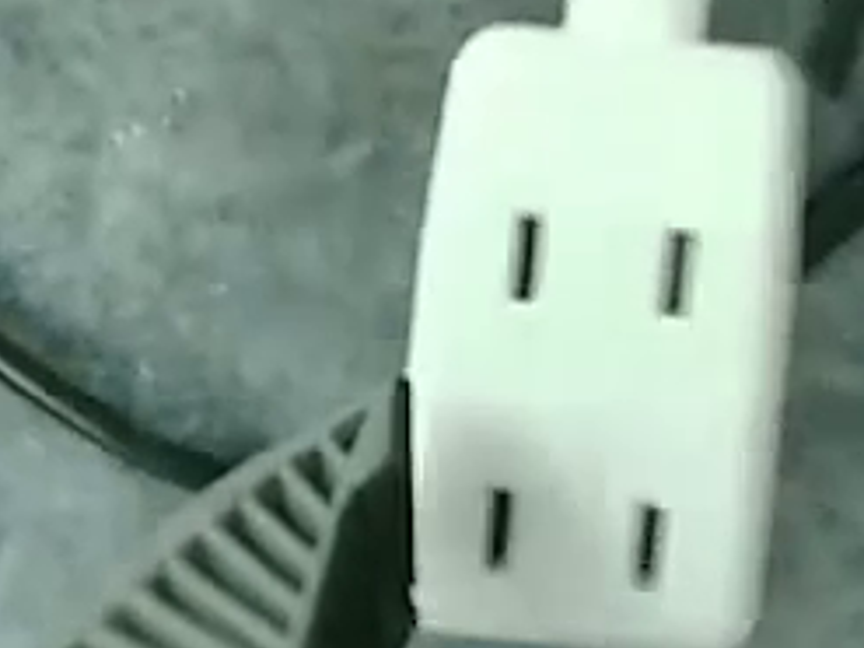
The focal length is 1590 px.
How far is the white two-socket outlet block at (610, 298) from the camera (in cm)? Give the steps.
True span ≈ 2.9 cm
Opposite edges: (419, 277), (788, 318)
Apparent span = √((788 − 419)² + (318 − 277)²) = 371 px
Depth = focal length × true span / apparent span = 1590 × 2.9 / 371 = 12.4 cm
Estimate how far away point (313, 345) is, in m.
0.143
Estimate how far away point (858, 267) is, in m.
0.148
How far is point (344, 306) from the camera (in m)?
0.143
